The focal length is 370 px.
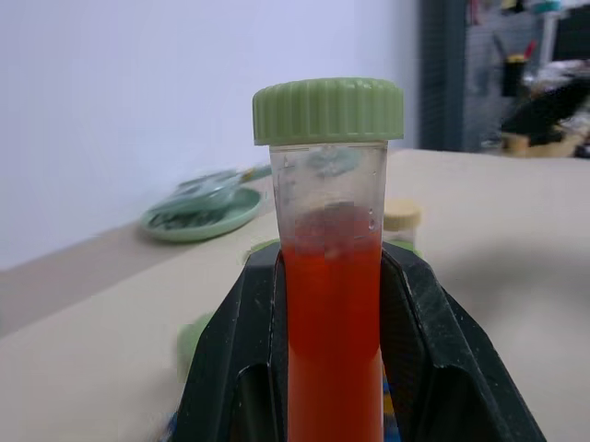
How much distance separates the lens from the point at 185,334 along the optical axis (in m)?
0.150

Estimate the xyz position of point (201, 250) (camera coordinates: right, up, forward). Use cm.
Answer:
(-13.3, -3.8, 50.9)

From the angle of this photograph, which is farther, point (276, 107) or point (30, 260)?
point (30, 260)

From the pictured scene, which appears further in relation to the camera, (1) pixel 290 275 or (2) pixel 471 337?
(1) pixel 290 275

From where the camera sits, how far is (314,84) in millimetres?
69

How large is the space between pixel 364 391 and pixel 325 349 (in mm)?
16

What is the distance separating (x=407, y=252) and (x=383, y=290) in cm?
1.1

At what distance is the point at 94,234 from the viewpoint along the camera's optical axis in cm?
61.1

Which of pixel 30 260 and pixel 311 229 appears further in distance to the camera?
pixel 30 260

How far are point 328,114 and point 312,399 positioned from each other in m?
0.068

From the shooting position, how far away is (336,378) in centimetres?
8.7

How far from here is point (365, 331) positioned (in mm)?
86

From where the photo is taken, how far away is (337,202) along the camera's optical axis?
0.078 meters

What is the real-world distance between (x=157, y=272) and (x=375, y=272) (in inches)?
16.94

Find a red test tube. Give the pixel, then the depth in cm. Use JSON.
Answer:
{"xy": [334, 322], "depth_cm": 8.3}

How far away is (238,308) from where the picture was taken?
6.9 cm

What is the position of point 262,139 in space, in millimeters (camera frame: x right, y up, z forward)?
(-7, 18, 79)

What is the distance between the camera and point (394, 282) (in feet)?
0.251
